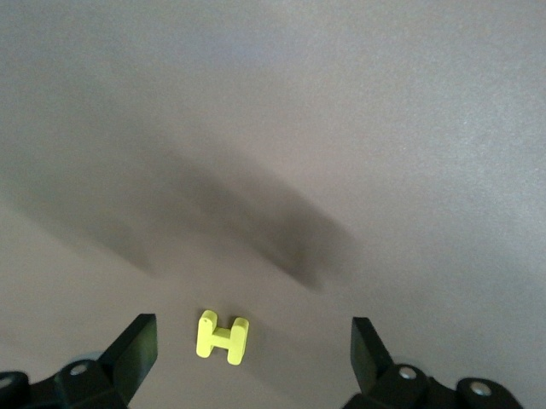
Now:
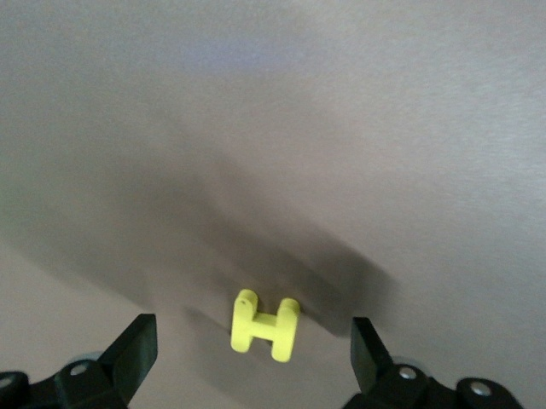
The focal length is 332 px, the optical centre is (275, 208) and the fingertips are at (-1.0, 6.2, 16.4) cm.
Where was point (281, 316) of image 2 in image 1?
[234, 330]
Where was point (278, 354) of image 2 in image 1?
[232, 359]
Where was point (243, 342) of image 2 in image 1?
[205, 349]
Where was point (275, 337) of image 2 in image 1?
[230, 346]
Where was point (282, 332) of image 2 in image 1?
[235, 342]
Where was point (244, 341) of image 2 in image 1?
[206, 349]
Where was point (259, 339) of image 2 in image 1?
[218, 348]
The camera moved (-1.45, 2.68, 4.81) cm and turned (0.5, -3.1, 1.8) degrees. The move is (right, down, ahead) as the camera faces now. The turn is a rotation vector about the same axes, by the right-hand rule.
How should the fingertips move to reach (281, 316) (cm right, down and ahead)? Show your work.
Same point in image 1: (234, 330)
Lens distortion: small
Corrected for the turn = (234, 330) rotated by (-0.5, 3.1, -1.8) degrees = (256, 334)
Shift in x = 256 − 281 = -25 px
Pixels from centre = 256 − 275 = -19 px
Depth = (focal length × move right − pixels from centre × move ahead) ÷ shift = (332 × (-1.45) − (-19) × 4.81) ÷ (-25) = (-481.4 − (-91.39)) ÷ (-25) = -390.01 ÷ (-25) = 15.6 cm
Right of the camera = (x − centre x) × depth ÷ focal length = (281 − 275) × 15.6 ÷ 332 = 0.3 cm
Down from the camera = (y − centre y) × depth ÷ focal length = (316 − 208) × 15.6 ÷ 332 = 5.1 cm
From the fingertips = (right, down, depth) − fingertips = (0.3, 5.1, 15.6) − (-1.0, 6.2, 16.4) = (1.3, -1.1, -0.8) cm
Between the fingers? maybe
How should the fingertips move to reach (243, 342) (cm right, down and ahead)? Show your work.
Same point in image 1: (205, 349)
Lens distortion: small, but there's too little parallax to triangulate reliably
Estimated depth ≈ 15.7 cm
Right of the camera = (x − centre x) × depth ÷ focal length = (243 − 275) × 15.7 ÷ 332 = -1.5 cm
Down from the camera = (y − centre y) × depth ÷ focal length = (342 − 208) × 15.7 ÷ 332 = 6.3 cm
From the fingertips = (right, down, depth) − fingertips = (-1.5, 6.3, 15.7) − (-1.0, 6.2, 16.4) = (-0.5, 0.1, -0.7) cm
Between the fingers? yes
